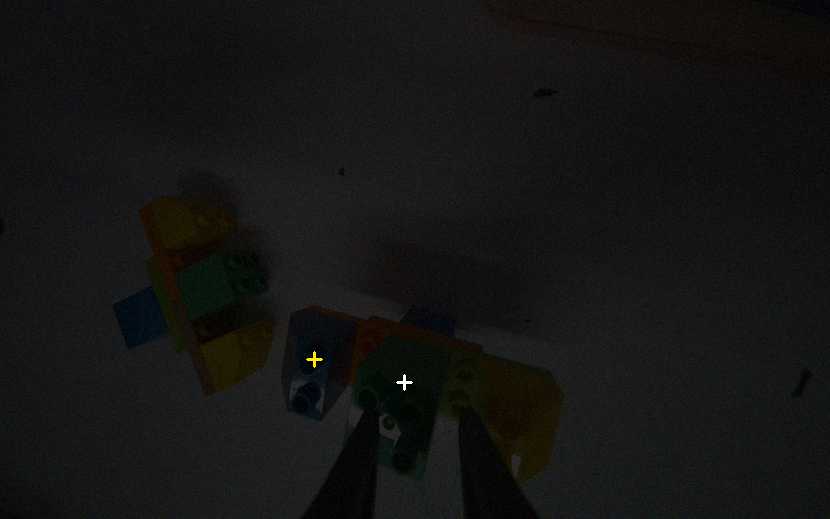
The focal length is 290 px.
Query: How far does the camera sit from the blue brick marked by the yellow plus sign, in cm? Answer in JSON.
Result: {"answer_cm": 11.7}
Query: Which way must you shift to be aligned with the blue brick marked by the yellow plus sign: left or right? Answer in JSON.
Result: {"answer": "left"}
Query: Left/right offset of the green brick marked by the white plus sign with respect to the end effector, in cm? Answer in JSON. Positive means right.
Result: {"right_cm": -0.4}
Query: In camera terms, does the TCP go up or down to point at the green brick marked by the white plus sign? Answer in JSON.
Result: {"answer": "up"}
